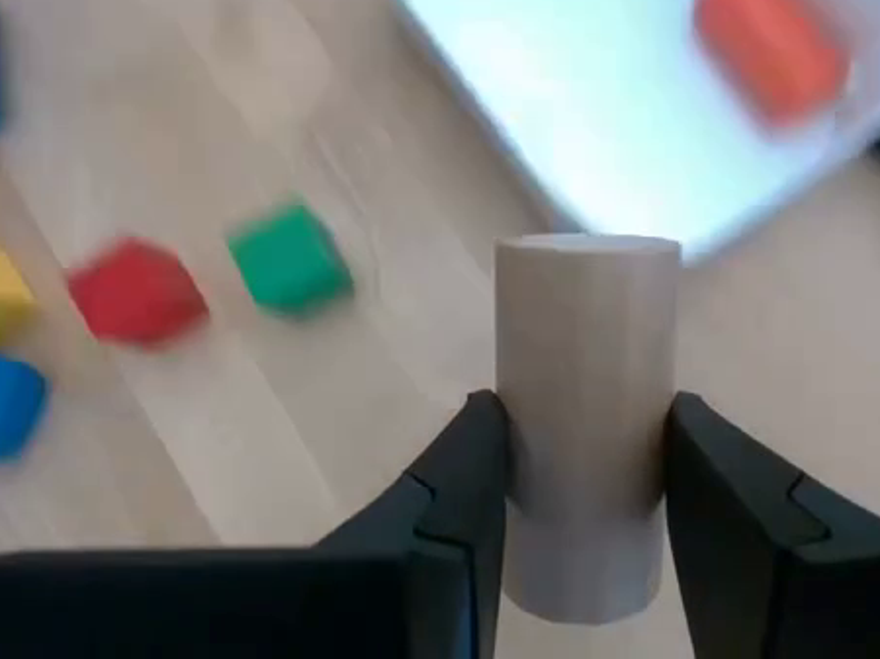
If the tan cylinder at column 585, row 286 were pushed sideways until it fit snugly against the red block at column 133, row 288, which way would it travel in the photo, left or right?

left

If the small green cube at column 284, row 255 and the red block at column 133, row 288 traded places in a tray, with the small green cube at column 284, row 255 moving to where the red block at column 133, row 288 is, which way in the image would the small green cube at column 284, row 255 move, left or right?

left

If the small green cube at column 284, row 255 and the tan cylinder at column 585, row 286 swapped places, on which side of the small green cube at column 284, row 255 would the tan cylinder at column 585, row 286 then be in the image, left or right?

left

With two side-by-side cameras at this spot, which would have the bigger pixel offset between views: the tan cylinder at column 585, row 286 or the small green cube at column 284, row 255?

the tan cylinder

